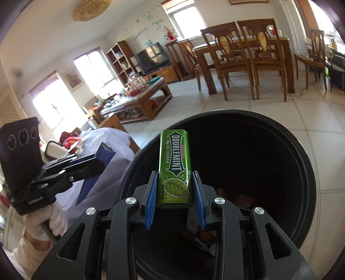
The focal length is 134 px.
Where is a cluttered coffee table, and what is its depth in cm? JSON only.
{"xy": [134, 101], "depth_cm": 192.8}
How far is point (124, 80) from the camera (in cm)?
415.7
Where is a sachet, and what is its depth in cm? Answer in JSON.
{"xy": [104, 154], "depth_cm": 16.8}
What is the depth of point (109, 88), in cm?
385.8
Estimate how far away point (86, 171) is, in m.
0.143
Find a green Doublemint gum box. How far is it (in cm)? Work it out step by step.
Position in the image: (174, 164)
Edges: (158, 169), (191, 167)
Apparent span = √((191 − 158)² + (169 − 167)²) = 33 px
Physical span ≈ 2.9 cm
Depth = focal length × physical span ÷ apparent span = 134 × 2.9 ÷ 33 = 11.8 cm
